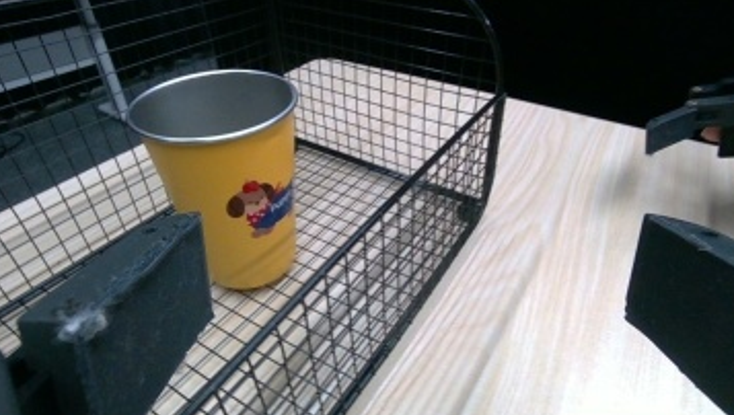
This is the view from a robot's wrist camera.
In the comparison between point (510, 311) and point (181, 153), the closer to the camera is point (181, 153).
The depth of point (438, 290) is 11 inches.
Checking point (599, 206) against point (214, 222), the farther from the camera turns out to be point (599, 206).
